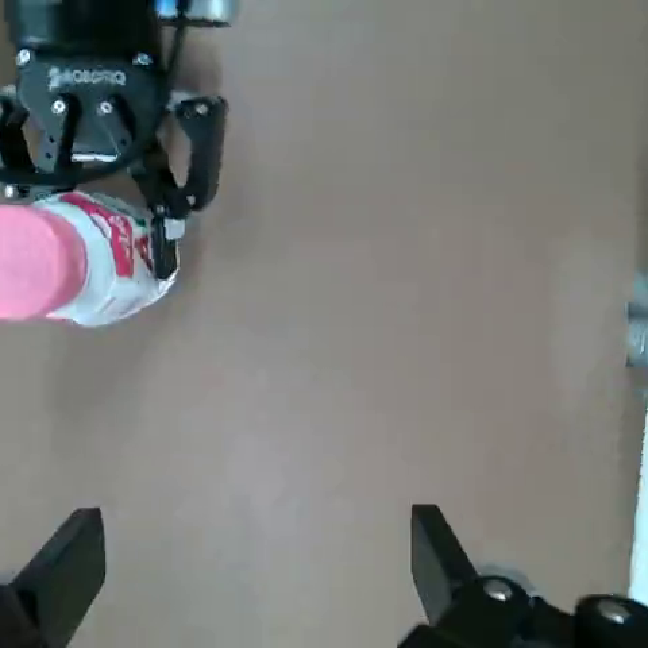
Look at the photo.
Question: What is the distance that the fingertips are from the drink bottle at pixel (114, 261)?
Answer: approx. 14.7cm

